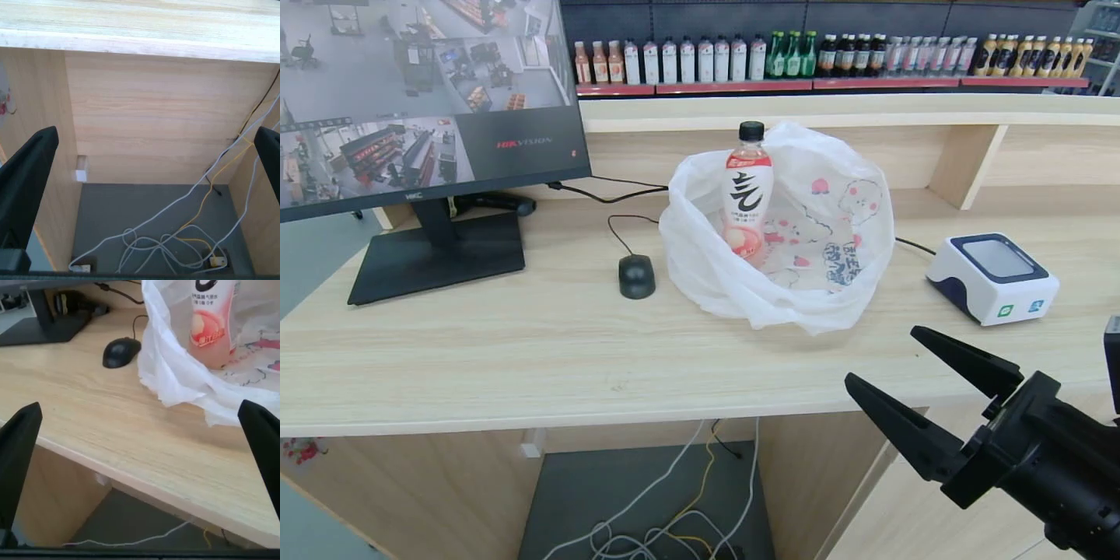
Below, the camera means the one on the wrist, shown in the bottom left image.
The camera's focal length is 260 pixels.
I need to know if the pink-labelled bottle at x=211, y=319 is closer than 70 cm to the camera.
yes
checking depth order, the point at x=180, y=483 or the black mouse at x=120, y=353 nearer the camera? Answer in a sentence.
The point at x=180, y=483 sits closer.
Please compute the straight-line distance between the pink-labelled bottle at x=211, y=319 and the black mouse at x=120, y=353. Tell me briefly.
Close to 16.1 cm.
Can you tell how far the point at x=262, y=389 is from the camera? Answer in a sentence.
The point at x=262, y=389 sits about 30.4 cm away.
